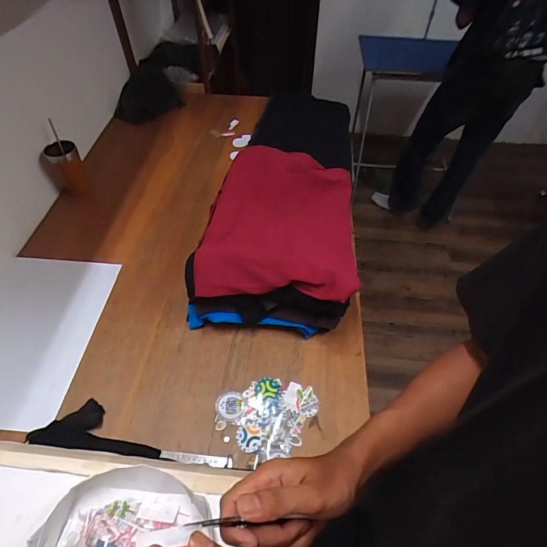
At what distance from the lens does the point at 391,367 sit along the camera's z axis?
5.437ft

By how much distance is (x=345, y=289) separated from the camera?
73.6 cm

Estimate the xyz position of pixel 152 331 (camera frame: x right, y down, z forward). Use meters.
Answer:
(-0.276, 0.132, 0.828)

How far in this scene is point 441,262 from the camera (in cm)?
208.4

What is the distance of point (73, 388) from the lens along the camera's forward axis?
2.431ft

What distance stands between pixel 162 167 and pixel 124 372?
723 millimetres

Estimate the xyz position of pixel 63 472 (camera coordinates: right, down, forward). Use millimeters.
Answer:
(-289, 273, 500)

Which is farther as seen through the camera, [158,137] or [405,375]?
[405,375]

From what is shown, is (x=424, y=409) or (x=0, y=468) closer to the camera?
(x=424, y=409)

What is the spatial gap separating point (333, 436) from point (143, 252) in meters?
0.633

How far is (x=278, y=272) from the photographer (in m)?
0.739

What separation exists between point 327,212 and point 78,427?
0.737 m

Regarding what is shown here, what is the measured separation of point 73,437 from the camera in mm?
668

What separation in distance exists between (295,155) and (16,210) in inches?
30.92

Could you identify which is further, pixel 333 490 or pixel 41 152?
pixel 41 152

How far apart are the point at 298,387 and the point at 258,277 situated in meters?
0.243

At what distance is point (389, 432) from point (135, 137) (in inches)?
46.70

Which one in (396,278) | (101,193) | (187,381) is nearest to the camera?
(187,381)

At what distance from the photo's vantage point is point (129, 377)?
0.764 m

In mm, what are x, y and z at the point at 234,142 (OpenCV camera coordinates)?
(-142, -471, 1315)

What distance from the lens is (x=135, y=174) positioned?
1.162 meters

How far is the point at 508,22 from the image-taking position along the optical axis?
1406mm

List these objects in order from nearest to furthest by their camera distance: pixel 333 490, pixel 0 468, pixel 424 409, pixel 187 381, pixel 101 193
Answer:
pixel 333 490 < pixel 424 409 < pixel 0 468 < pixel 187 381 < pixel 101 193
